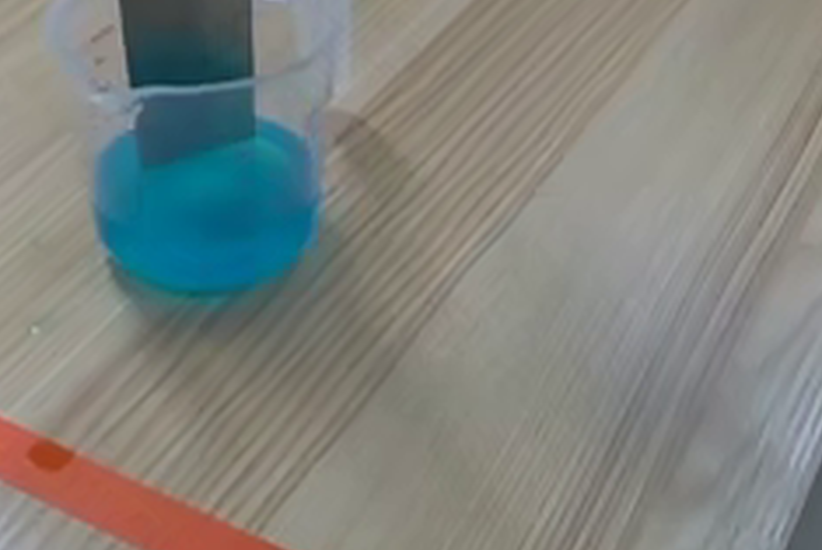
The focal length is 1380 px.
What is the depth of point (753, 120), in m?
0.51
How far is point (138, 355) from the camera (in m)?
0.43
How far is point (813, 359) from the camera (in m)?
0.41
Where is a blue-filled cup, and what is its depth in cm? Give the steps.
Location: (204, 169)
Endpoints: (84, 150), (332, 89)
Size in pixels = sqrt((332 - 84)^2 + (150 - 89)^2) = 255 px
Physical size ≈ 8.0 cm
Distance from the camera = focal length * physical size / size in pixels = 1380 * 8.0 / 255 = 43.3 cm
